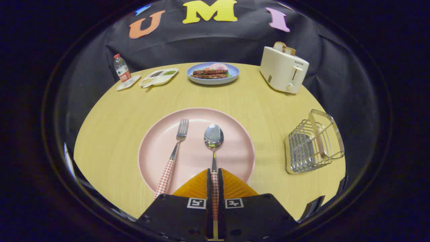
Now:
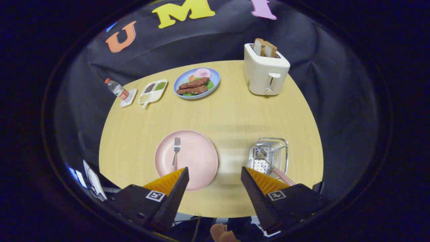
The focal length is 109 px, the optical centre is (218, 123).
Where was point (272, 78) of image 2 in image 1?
[295, 73]
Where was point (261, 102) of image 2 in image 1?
[282, 98]
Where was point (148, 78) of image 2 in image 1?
[155, 68]
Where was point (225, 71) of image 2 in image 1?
[241, 70]
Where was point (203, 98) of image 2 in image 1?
[220, 86]
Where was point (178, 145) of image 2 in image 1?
[182, 131]
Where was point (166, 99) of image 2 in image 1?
[174, 83]
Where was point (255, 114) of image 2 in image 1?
[280, 107]
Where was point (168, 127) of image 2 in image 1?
[172, 109]
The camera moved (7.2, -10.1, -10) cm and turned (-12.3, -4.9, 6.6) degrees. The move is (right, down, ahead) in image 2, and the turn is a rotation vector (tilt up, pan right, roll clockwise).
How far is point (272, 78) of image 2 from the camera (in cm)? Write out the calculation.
Same point in image 1: (295, 73)
Lens distortion: too large to triangulate
Depth by eye ≈ 27.9 cm
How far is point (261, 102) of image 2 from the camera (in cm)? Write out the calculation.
Same point in image 1: (282, 98)
Lens distortion: too large to triangulate
Depth by eye ≈ 36.5 cm
